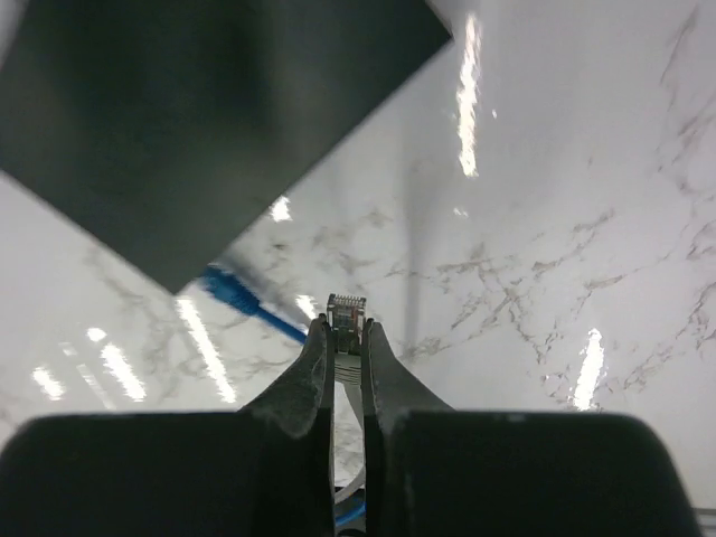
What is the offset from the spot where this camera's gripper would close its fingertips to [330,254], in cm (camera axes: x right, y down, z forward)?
(-1.0, -2.8, 5.9)

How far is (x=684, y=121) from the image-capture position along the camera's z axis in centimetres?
15.4

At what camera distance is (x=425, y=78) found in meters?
0.16

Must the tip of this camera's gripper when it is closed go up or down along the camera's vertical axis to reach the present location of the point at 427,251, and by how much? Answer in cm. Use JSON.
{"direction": "up", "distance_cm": 2.9}

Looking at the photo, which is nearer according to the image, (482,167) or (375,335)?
(375,335)

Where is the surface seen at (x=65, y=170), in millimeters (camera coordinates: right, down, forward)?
(-112, -38, 167)

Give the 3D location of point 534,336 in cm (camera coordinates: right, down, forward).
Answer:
(9.2, 3.4, 22.4)

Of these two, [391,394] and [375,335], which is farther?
[375,335]

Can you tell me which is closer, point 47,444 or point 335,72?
point 47,444

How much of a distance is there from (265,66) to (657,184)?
15.2cm

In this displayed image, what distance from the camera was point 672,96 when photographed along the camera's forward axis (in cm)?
14.9

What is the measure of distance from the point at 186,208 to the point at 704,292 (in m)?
0.23

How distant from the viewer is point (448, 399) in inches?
10.35

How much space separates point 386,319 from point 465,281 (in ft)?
0.15

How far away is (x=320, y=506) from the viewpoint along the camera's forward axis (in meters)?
0.06

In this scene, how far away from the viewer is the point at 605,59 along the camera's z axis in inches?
5.71

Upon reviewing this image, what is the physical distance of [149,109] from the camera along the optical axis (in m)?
0.15

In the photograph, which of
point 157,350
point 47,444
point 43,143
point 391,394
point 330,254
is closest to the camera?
point 47,444

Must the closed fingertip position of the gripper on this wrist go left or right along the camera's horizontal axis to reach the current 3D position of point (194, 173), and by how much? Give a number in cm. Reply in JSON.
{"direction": "left", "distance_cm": 5.8}

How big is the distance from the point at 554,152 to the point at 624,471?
0.519 ft

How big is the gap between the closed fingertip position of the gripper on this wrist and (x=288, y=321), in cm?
9.6

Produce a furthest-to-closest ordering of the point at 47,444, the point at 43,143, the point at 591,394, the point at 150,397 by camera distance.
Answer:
1. the point at 150,397
2. the point at 591,394
3. the point at 43,143
4. the point at 47,444

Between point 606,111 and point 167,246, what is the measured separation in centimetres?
17.8

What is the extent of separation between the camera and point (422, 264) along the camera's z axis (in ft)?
0.67

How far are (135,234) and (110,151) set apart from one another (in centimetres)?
3.6

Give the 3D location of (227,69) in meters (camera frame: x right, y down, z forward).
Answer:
(-0.041, -0.063, 0.138)

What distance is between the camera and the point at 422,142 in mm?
170
